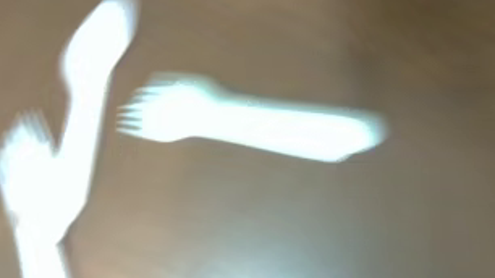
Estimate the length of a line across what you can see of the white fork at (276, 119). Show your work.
True size ~ 17.0 cm
Edges: (131, 102), (386, 133)
Apparent size = sqrt((386 - 131)**2 + (133 - 102)**2) = 257 px
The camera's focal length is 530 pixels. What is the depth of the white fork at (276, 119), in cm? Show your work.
Depth = focal length * true size / apparent size = 530 * 17.0 / 257 = 35.1 cm
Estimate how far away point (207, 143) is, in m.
0.347
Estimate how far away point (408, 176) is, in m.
0.322
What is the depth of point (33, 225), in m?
0.368
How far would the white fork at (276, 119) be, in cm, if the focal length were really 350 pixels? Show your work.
Depth = focal length * true size / apparent size = 350 * 17.0 / 257 = 23.2 cm
